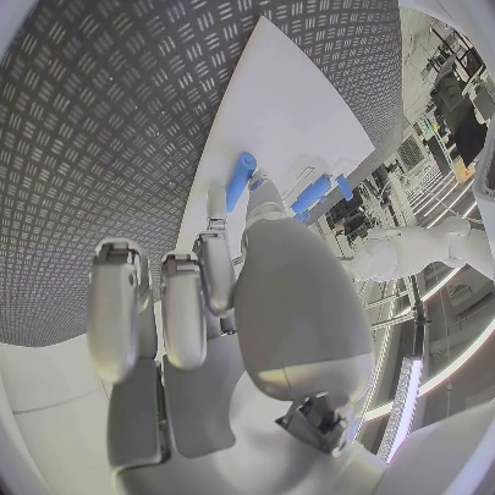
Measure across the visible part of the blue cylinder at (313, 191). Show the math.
Actual size: about 6.3 cm
Opposite edges: (293, 209), (329, 179)
Size in the image = sqrt((329 - 293)^2 + (209 - 179)^2) = 47 px
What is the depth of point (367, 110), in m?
0.150
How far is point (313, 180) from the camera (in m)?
0.194
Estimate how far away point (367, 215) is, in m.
1.473
